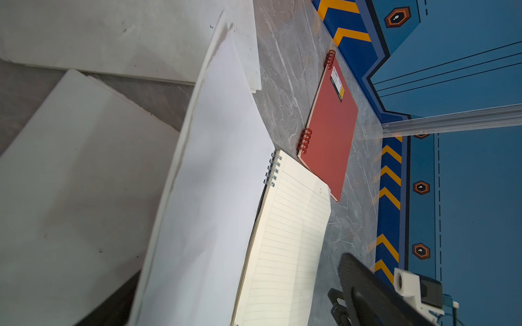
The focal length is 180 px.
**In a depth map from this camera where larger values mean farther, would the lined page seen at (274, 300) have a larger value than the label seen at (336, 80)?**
No.

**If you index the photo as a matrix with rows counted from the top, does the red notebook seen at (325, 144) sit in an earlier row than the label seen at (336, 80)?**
No.

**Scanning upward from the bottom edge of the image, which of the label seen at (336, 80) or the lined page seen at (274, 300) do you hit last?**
The label.

